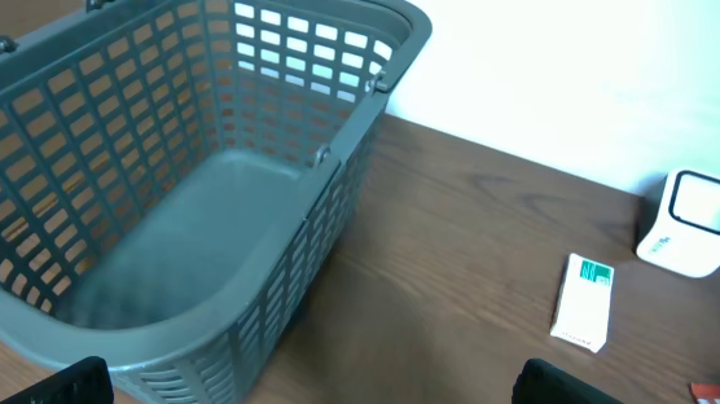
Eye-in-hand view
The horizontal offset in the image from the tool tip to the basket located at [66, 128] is 23.8 cm left.
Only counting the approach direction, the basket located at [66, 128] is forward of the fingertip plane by 34.0 cm.
